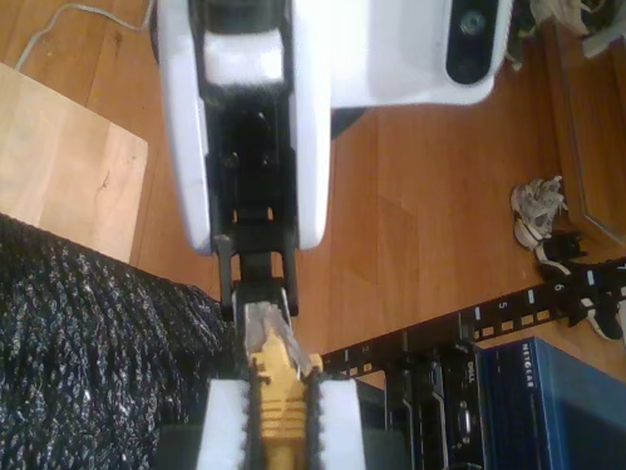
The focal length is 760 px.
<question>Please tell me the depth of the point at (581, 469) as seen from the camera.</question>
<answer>Somewhere near 0.52 metres.</answer>
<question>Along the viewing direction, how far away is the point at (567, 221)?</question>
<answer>About 3.13 metres from the camera.</answer>
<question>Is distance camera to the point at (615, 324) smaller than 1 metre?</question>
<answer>No</answer>
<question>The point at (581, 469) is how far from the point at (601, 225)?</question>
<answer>About 2.74 metres apart.</answer>
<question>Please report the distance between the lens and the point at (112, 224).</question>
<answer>I'd say 0.69 metres.</answer>
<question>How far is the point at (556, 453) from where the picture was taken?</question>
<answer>Its depth is about 0.51 metres.</answer>
